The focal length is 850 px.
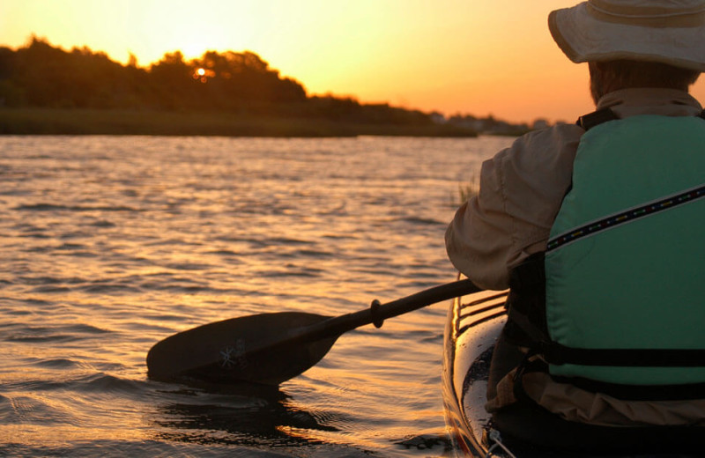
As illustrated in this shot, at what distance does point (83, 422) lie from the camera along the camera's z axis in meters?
3.85

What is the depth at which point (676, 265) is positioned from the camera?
182cm

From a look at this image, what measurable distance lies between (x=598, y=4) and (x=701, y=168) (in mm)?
496

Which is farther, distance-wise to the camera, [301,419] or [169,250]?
[169,250]

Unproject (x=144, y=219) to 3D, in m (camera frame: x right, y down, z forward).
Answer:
(-2.79, -0.12, 11.30)

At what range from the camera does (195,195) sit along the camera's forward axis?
14.8m

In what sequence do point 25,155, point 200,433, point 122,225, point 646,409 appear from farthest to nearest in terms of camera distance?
point 25,155, point 122,225, point 200,433, point 646,409

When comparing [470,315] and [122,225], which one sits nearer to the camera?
[470,315]

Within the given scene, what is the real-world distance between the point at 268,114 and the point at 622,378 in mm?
69408

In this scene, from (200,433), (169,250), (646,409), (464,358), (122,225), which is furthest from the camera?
(122,225)

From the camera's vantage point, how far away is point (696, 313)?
1850mm

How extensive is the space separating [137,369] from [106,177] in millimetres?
13243

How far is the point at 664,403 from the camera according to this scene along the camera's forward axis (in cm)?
191

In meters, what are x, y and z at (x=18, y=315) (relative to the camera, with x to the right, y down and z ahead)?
(-2.29, 0.59, 5.78)

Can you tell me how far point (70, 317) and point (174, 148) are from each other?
2599 centimetres

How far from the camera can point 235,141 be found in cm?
4200

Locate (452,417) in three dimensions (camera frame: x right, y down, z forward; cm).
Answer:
(35, 66, 299)

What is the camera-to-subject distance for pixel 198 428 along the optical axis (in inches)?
153

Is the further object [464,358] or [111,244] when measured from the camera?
[111,244]

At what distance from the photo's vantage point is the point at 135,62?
72875 millimetres

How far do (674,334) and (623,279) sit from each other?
6.6 inches

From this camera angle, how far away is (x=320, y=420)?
4094 millimetres

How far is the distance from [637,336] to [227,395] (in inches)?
117
